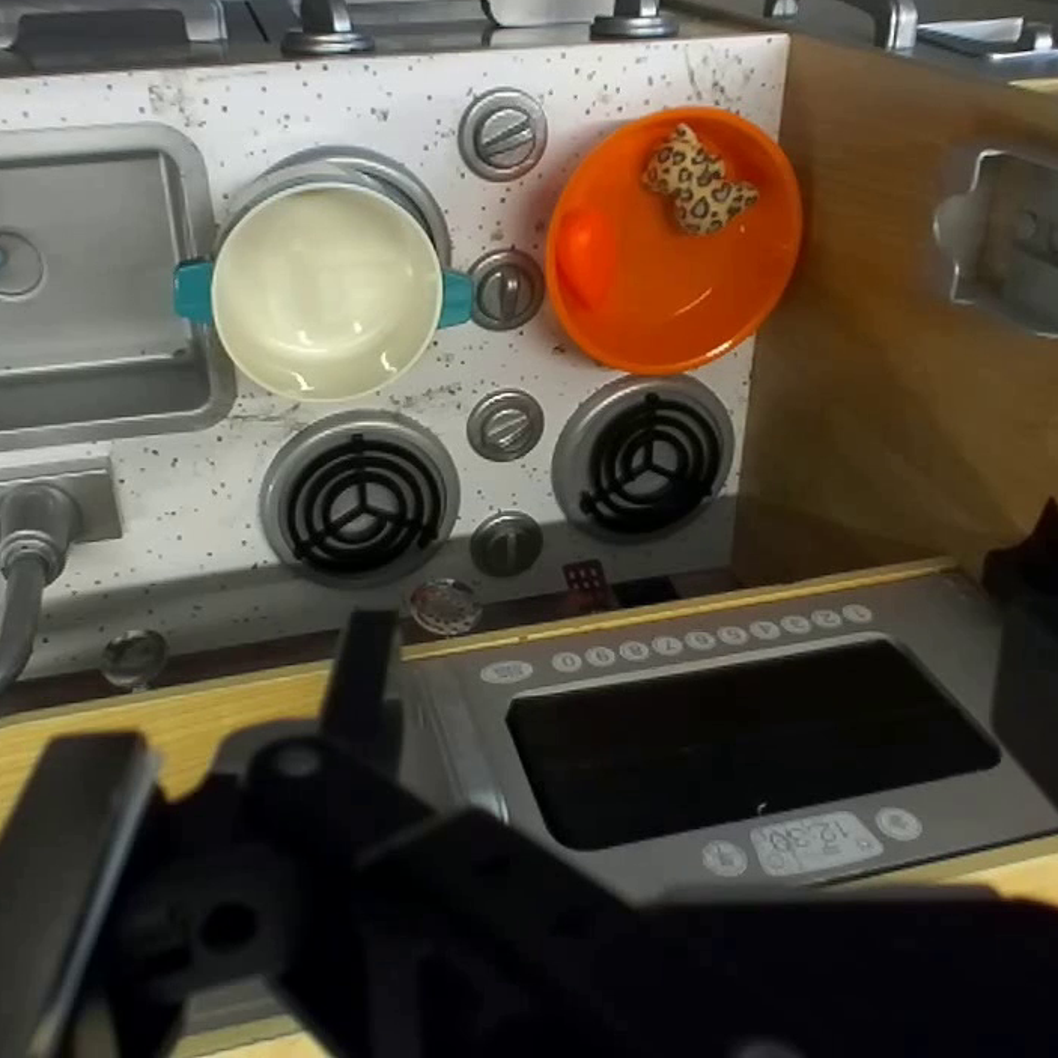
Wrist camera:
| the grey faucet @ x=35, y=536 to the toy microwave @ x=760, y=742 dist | 435 millimeters. |
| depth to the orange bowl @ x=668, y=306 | 707 millimeters. |
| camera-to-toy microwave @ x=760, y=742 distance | 487 millimeters. |
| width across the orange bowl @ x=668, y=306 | 159 millimeters. |
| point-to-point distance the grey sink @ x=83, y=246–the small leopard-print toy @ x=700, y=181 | 379 millimeters. |
